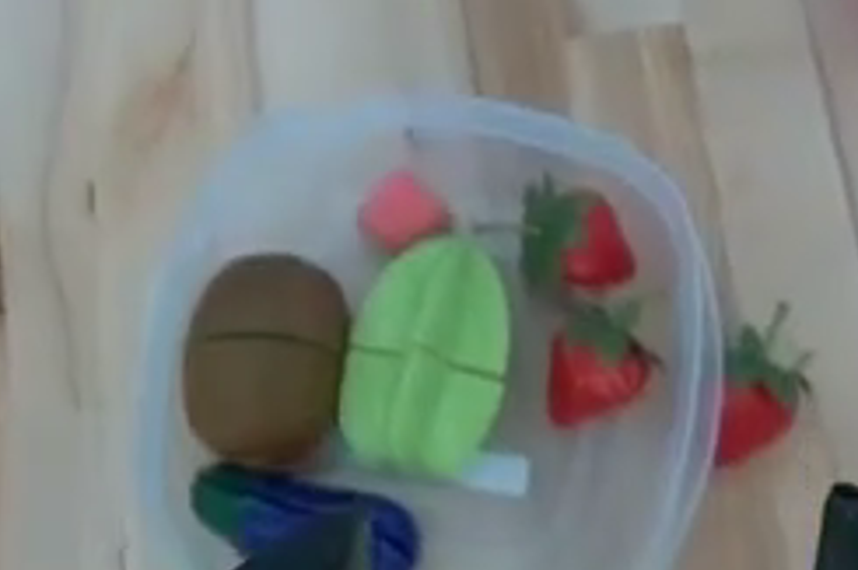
The actual length of the green fruit located at (425, 361) is close to 0.07 m.
The camera is separated from the green fruit located at (425, 361) by 0.34 m.
The 3D distance between the container located at (544, 561) and the red strawberry located at (597, 358) comes to 0.07 m.
Looking through the camera, the container located at (544, 561) is about 0.36 m away.
In camera coordinates, the red strawberry located at (597, 358) has a depth of 0.35 m.
Side to side, the width of the green fruit located at (425, 361) is about 0.05 m.
The width of the red strawberry located at (597, 358) is 0.03 m.
